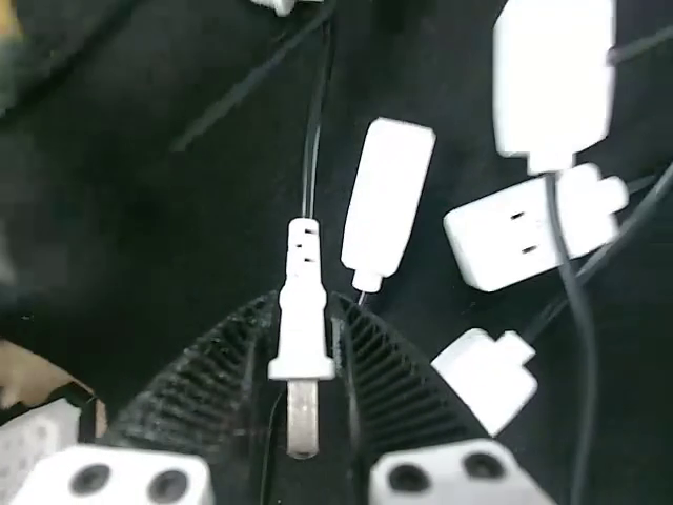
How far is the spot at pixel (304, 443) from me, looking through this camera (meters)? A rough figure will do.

0.12 meters

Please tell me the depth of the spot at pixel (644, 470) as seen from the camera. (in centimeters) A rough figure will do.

19 centimeters

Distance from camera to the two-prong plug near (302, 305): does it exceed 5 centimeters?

Yes

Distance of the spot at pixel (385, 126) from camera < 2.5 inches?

No

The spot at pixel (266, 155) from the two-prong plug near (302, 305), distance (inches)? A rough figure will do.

3 inches

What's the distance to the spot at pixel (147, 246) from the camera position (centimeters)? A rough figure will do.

19 centimeters

